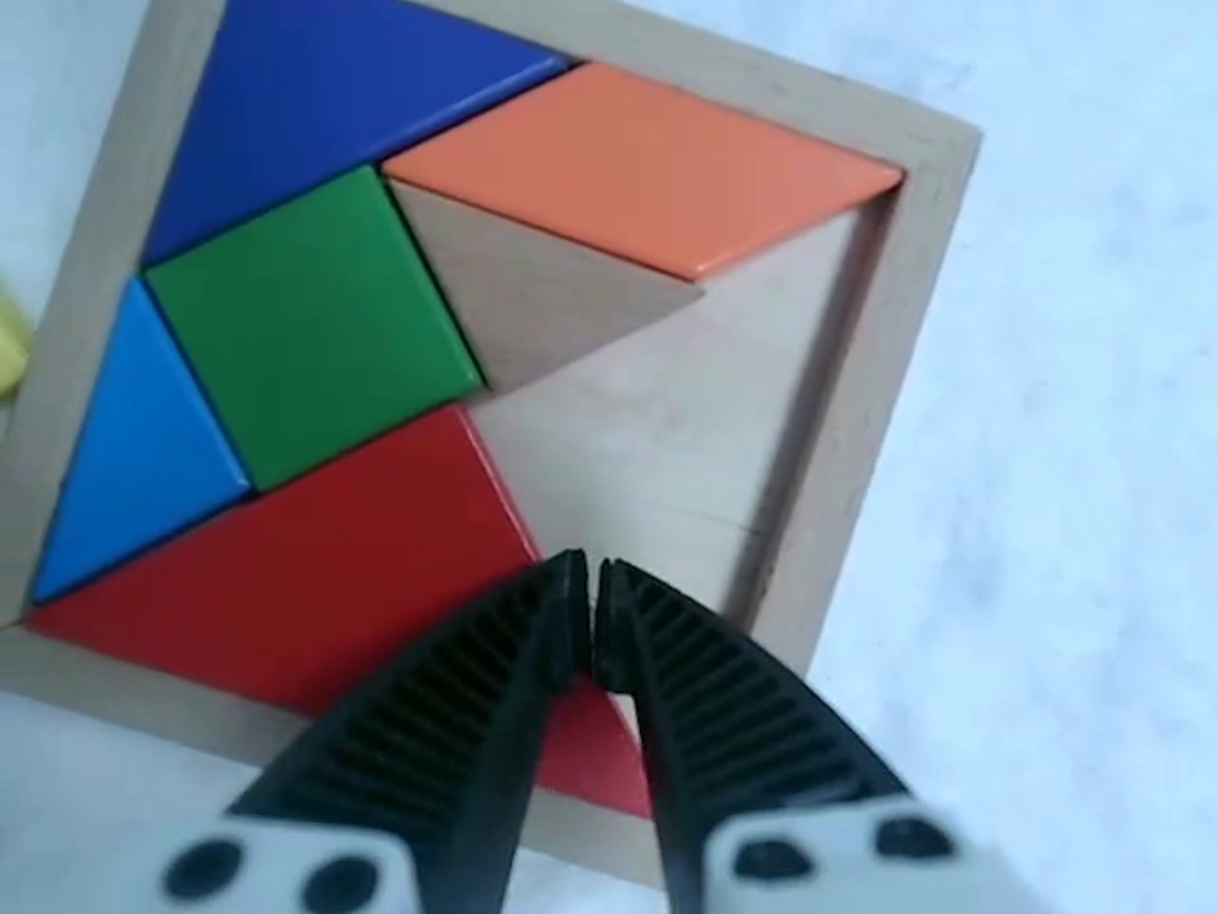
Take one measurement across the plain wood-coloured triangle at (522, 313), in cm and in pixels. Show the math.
True size ≈ 2.8 cm
Opposite edges: (494, 395), (550, 235)
Size in the image = √((550 − 494)² + (395 − 235)²) = 170 px
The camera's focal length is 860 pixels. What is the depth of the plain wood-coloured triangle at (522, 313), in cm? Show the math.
Depth = focal length × true size ÷ size in the image = 860 × 2.8 ÷ 170 = 14.2 cm
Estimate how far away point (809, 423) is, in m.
0.15
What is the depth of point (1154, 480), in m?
0.15
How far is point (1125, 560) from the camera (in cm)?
15.3
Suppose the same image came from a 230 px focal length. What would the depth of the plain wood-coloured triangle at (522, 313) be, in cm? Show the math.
Depth = focal length × true size ÷ size in the image = 230 × 2.8 ÷ 170 = 3.8 cm
